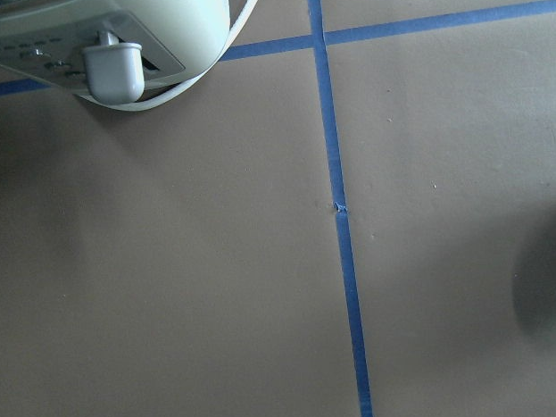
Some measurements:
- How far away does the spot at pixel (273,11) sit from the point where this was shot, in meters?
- 0.325 m
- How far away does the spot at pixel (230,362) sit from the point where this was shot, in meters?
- 0.347 m
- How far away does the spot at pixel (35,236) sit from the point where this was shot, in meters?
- 0.343 m
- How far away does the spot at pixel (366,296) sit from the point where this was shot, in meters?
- 0.339 m
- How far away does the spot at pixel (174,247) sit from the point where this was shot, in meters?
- 0.341 m
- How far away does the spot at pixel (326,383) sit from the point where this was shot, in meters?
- 0.345 m
